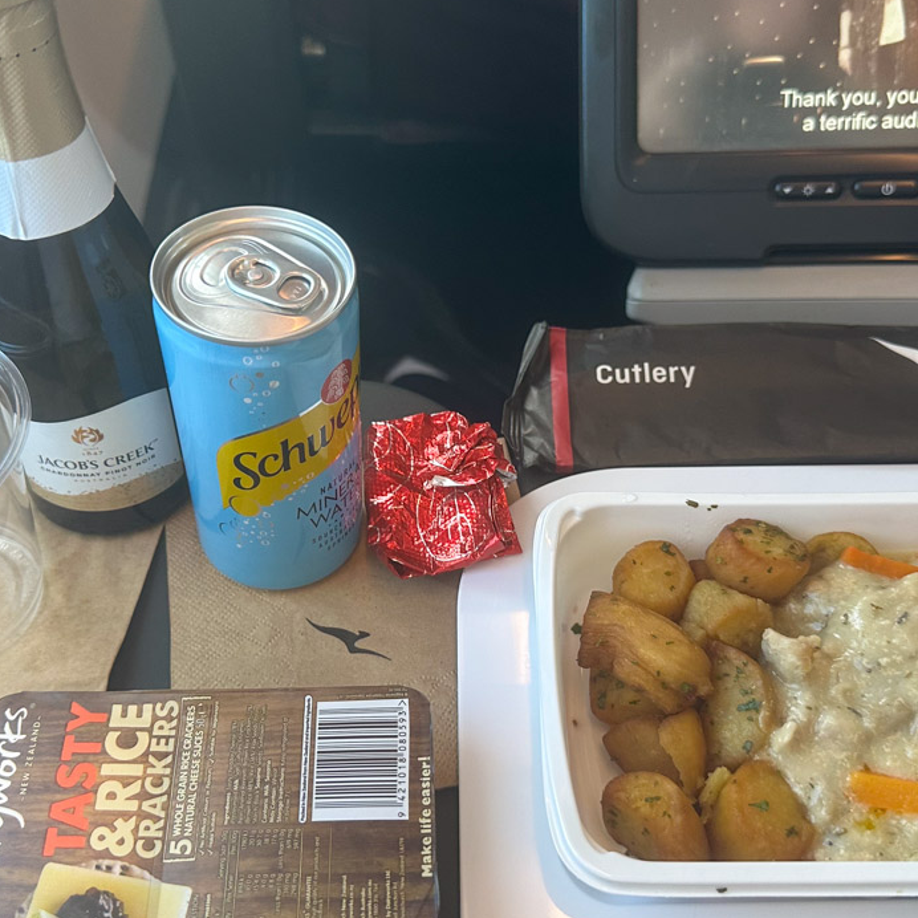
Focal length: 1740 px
The object referred to as the blue soda can located at (265, 390) is roughly 0.095m long.
In the depth comparison of the cracker packet located at (193, 839) and the rectangular meal container located at (890, 527), the closer one is the cracker packet.
The span of the blue soda can located at (265, 390) from edge to edge is 0.046m.
